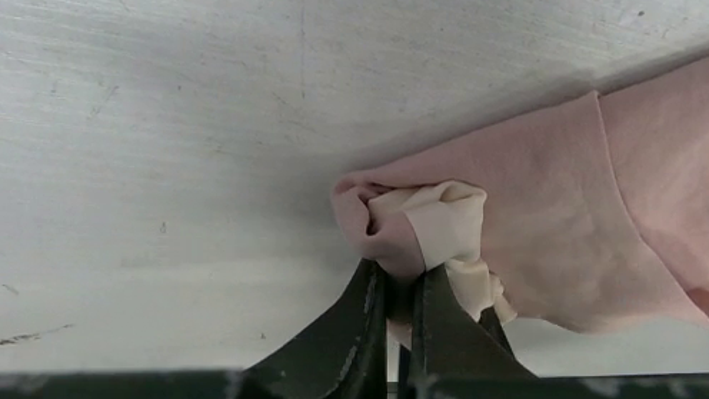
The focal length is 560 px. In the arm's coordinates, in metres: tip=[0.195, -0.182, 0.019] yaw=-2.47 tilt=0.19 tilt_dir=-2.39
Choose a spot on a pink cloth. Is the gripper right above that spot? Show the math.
Pink cloth: pixel (675, 193)
Going straight down, the gripper lands at: (404, 233)
Gap right in the image ~ 0.070 m
Gap up in the image ~ 0.014 m
Image right, in the arm's axes = (cos(yaw), sin(yaw)) = (cos(-2.47), sin(-2.47)) = (-0.783, -0.622)
Image up, in the arm's axes = (-sin(yaw), cos(yaw)) = (0.622, -0.783)
Move = gap right * image right + gap up * image up = 0.070 * (-0.783, -0.622) + 0.014 * (0.622, -0.783) = (-0.046, -0.055) m
Target = tip + move = (0.195, -0.182) + (-0.046, -0.055) = (0.149, -0.237) m
Length of the move = sqrt((-0.046)**2 + (-0.055)**2) = 0.072 m
Lined up (within 0.02 m)? 0.072 >= 0.02, so no
